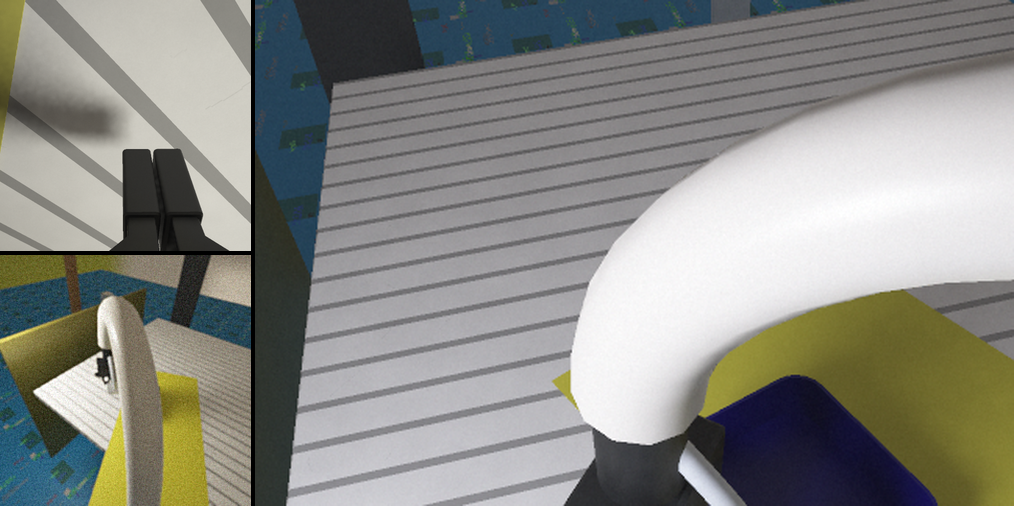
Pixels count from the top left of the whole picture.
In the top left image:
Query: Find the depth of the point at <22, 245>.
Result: I'd say 16.5 cm.
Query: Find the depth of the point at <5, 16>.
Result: I'd say 8.0 cm.
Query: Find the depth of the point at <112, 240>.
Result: I'd say 15.8 cm.
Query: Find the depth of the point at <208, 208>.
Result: I'd say 13.6 cm.
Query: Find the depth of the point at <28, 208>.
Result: I'd say 14.1 cm.
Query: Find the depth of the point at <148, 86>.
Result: I'd say 9.4 cm.
